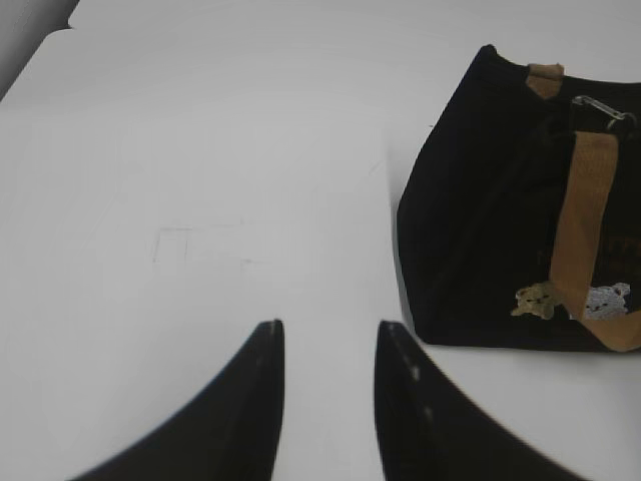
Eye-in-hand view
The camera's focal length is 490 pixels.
Question: Which is the closer of the two, point 187,198 or point 42,449? Answer in JSON.
Answer: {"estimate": "point 42,449"}

Question: Of the two, point 68,189 and point 105,116, which one is farther back? Answer in JSON.
Answer: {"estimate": "point 105,116"}

Question: What's the extra depth of point 312,98 beyond point 278,216? [inches] Answer in JSON.
Answer: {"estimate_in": 5.8}

Question: How far is point 185,251 from where the picture was taken? [inches] Answer in JSON.
Answer: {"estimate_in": 18.3}

Question: What is the true 3D distance from point 68,189 to point 42,449? [inches] Answer in JSON.
Answer: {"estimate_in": 10.5}

Question: Give an estimate of the distance between point 312,98 and point 187,198. [inches] Answer in JSON.
Answer: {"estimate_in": 9.2}

